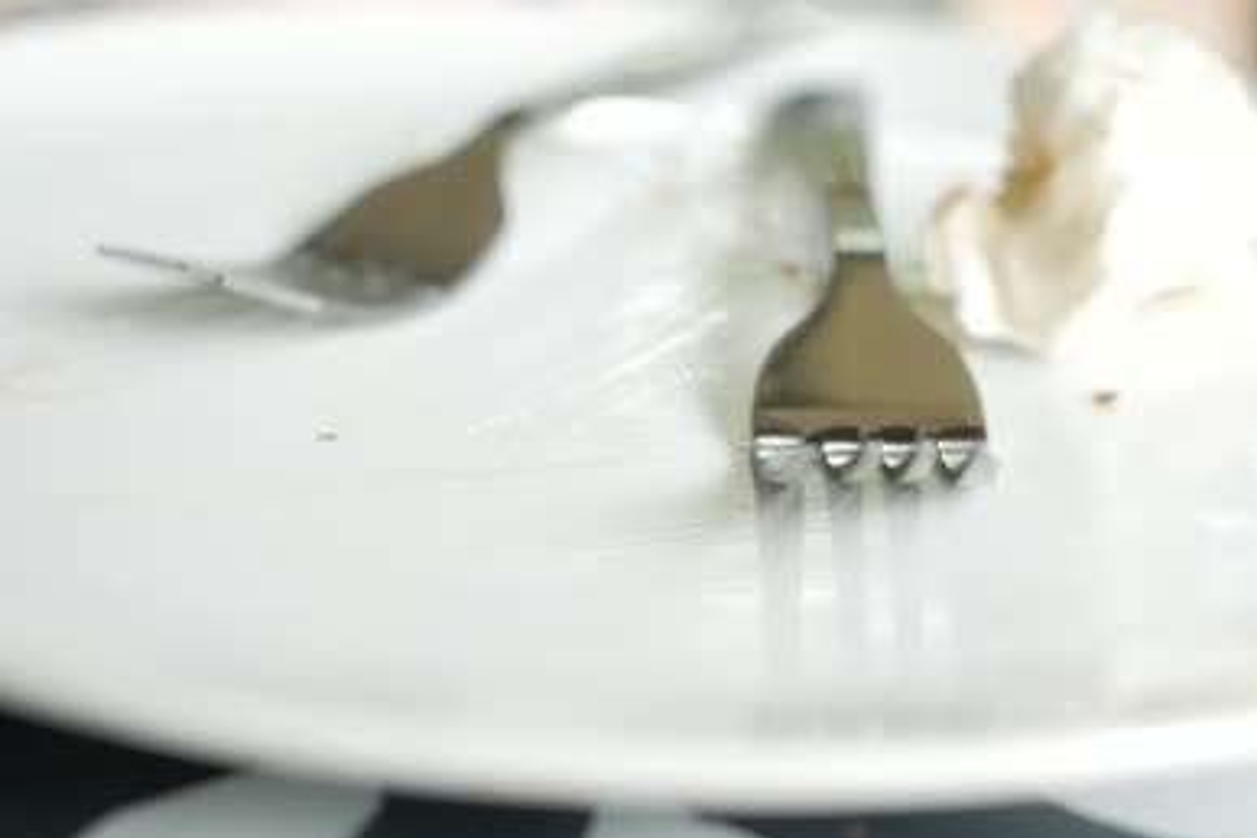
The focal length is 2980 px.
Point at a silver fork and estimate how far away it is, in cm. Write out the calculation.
Pixel: (443, 199)
Edges: (112, 258), (794, 17)
Apparent span = √((794 − 112)² + (258 − 17)²) = 723 px
Real span ≈ 9.5 cm
Distance = focal length × real span ÷ apparent span = 2980 × 9.5 ÷ 723 = 39.2 cm
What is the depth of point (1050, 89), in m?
0.384
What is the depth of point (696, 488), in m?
0.331
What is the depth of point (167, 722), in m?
0.270
